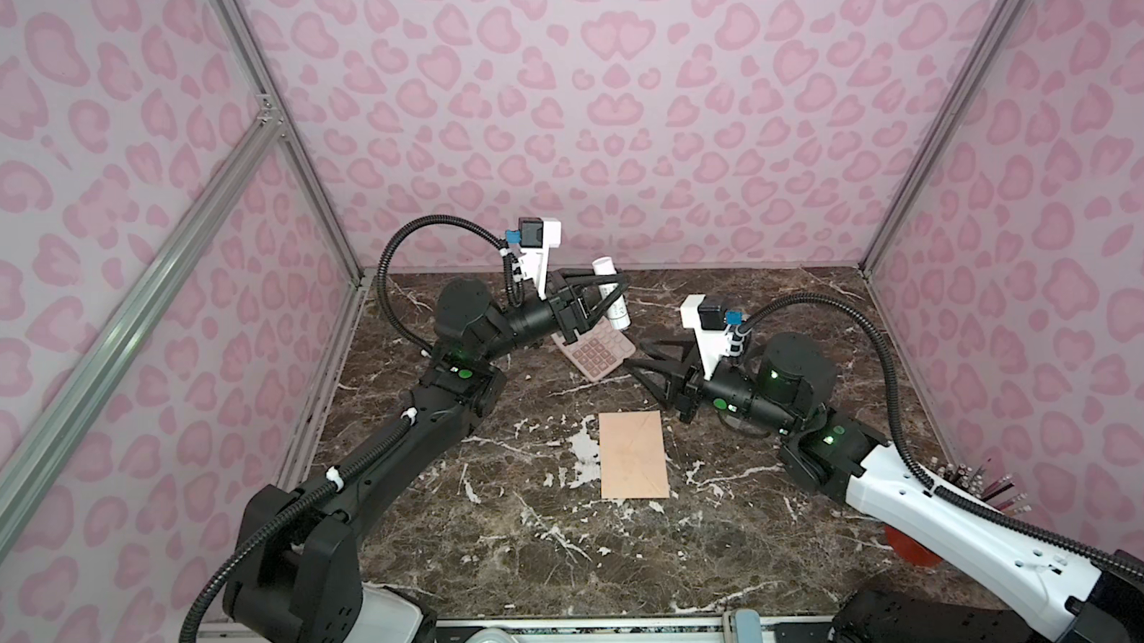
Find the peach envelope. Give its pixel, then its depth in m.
(634, 464), 0.929 m
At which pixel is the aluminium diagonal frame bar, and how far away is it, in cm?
(33, 470), 51.3 cm
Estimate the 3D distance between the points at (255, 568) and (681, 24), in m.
0.912
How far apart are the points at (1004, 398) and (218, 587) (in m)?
1.084
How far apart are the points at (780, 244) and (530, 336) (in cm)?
80.2
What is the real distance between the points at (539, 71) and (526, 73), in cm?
2.3
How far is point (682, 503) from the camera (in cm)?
89.0
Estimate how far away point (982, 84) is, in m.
0.909
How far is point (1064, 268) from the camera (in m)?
0.777
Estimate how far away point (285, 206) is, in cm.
101.9
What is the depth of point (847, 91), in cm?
95.7
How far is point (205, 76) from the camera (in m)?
0.801
